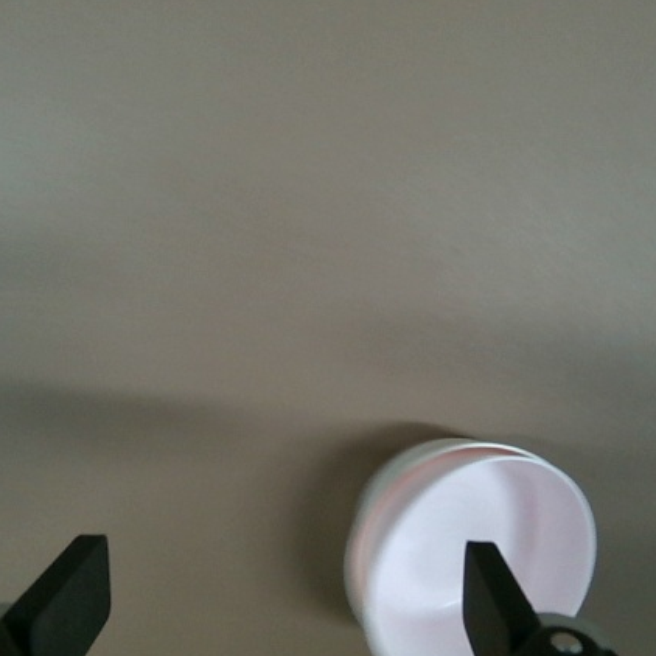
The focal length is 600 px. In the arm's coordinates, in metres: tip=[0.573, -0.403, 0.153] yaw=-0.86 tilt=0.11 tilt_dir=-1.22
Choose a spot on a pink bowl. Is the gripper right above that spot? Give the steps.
Pink bowl: pixel (429, 563)
Going straight down, the gripper lands at: (275, 431)
Offset right in the image ≈ 0.073 m
Offset up in the image ≈ -0.062 m
Image right, in the arm's axes = (cos(yaw), sin(yaw)) = (cos(-0.86), sin(-0.86)) = (0.652, -0.758)
Image up, in the arm's axes = (-sin(yaw), cos(yaw)) = (0.758, 0.652)
Move = offset right * image right + offset up * image up = 0.073 * (0.652, -0.758) + (-0.062) * (0.758, 0.652) = (0.001, -0.096) m
Goal = tip + move = (0.573, -0.403) + (0.001, -0.096) = (0.574, -0.499) m
Distance to move = sqrt(0.001^2 + (-0.096)^2) = 0.096 m
Lined up (within 0.02 m)? 0.096 >= 0.02, so no
